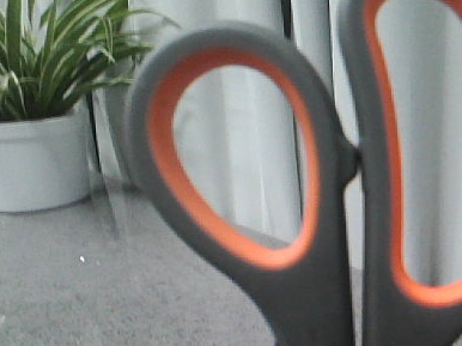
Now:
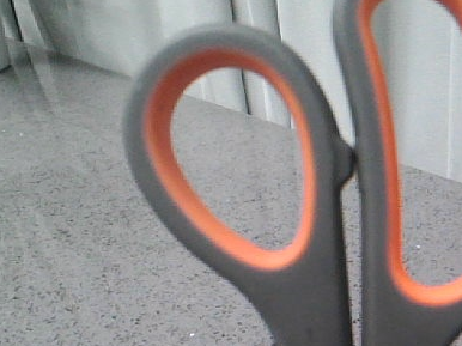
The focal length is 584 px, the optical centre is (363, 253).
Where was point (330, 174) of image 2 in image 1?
moved
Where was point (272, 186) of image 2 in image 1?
hidden
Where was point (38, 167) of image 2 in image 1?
[113, 295]
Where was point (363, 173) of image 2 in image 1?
moved
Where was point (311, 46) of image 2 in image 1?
hidden
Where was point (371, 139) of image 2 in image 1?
moved
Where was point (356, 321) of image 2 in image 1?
out of view
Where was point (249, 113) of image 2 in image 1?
hidden
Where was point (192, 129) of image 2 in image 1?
hidden
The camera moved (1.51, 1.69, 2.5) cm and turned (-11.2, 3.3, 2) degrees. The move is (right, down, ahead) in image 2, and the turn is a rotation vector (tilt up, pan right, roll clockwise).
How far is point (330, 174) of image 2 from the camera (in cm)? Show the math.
Same point in image 1: it moved, so can't triangulate
Estimated depth ≈ 9.5 cm
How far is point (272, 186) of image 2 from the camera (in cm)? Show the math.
Same point in image 1: hidden, so can't triangulate
Estimated depth ≈ 48.5 cm
